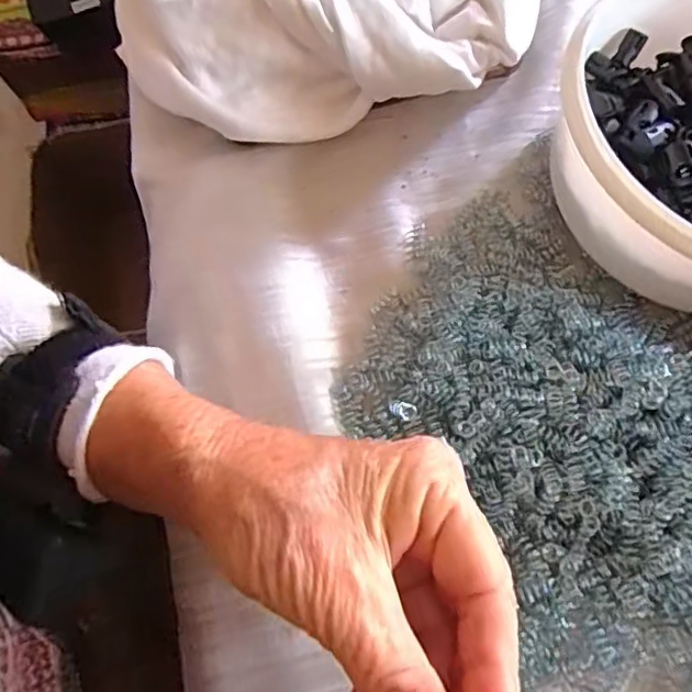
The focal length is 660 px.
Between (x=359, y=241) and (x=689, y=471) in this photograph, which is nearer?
(x=689, y=471)

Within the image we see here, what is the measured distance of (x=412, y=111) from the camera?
344 millimetres

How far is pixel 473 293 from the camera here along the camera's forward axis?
0.30 m

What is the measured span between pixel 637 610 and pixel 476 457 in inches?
3.48

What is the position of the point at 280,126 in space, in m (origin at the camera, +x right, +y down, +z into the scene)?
(-0.031, -0.112, 0.320)

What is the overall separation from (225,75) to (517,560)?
259 mm

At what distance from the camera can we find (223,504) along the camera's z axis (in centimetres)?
21.2

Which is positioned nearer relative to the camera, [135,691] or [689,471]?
[689,471]

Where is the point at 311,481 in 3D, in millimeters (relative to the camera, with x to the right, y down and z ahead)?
(-9, 39, 212)

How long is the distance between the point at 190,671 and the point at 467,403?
0.15 m

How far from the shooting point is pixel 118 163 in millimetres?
636

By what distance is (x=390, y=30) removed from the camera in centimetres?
28.3

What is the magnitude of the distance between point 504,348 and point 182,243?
167mm

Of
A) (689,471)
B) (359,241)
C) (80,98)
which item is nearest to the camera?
(689,471)

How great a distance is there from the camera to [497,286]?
0.998 feet

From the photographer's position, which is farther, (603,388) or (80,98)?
(80,98)

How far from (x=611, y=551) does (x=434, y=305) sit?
0.13 m

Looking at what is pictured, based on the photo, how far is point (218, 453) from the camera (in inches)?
8.66

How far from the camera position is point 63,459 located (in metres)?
0.25

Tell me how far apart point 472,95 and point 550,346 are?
149mm

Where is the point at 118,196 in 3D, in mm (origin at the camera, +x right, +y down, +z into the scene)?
(-222, -155, 659)

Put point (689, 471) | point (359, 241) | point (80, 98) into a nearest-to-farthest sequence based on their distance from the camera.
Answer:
point (689, 471) < point (359, 241) < point (80, 98)

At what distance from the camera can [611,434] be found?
27.6 cm
